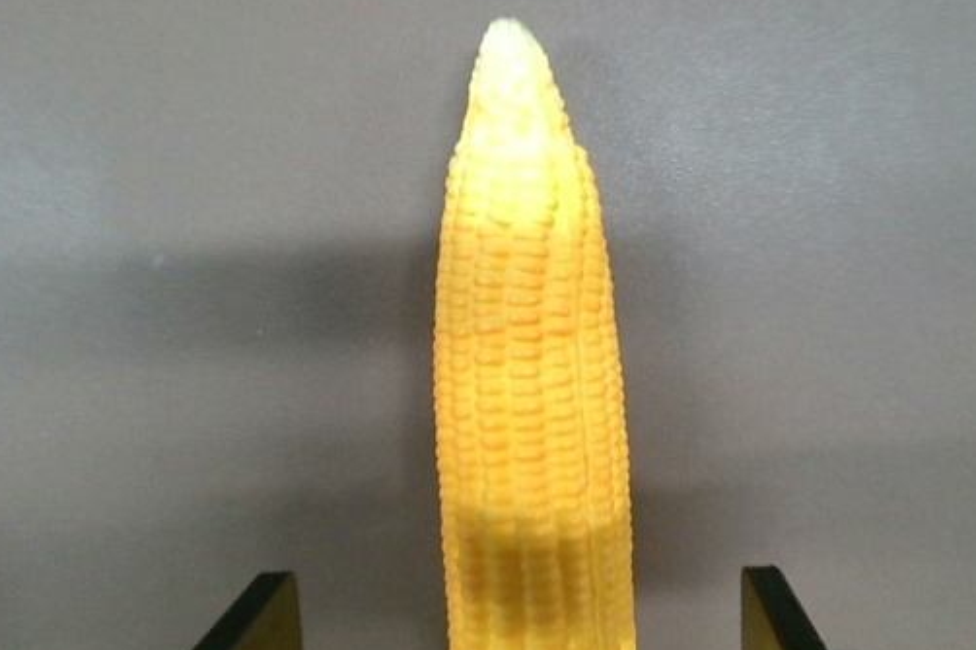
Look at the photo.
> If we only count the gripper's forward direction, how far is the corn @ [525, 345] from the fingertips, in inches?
0.4 inches
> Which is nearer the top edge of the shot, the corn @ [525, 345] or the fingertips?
the corn @ [525, 345]
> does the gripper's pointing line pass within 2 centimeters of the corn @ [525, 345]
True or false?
false
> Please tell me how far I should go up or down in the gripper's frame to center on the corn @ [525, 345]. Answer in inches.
2.0 inches up
